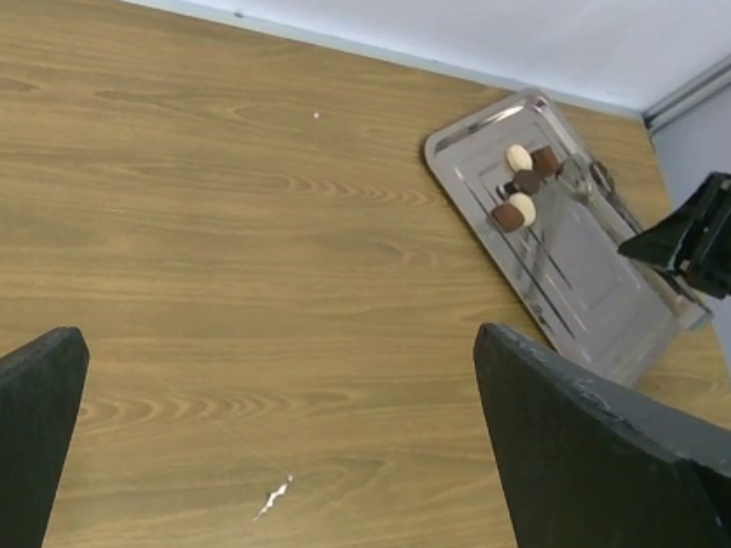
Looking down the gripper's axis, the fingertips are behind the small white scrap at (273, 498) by 117 mm.
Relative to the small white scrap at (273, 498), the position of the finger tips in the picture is higher.
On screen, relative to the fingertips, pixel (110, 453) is lower.
